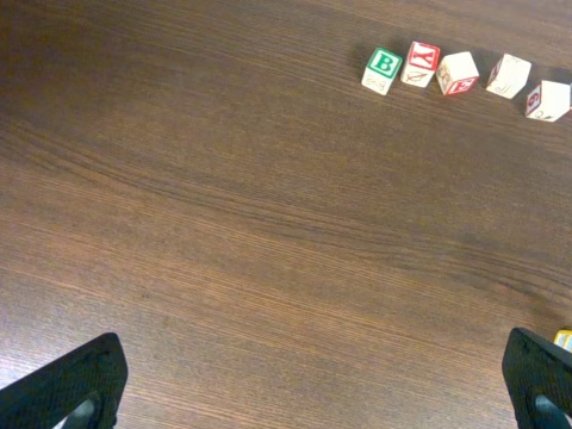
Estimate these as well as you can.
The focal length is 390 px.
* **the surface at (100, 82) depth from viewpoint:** 17 inches
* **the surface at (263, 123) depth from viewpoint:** 16 inches
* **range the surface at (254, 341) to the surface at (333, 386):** 3 inches
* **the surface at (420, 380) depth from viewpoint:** 14 inches
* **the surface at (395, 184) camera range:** 15 inches
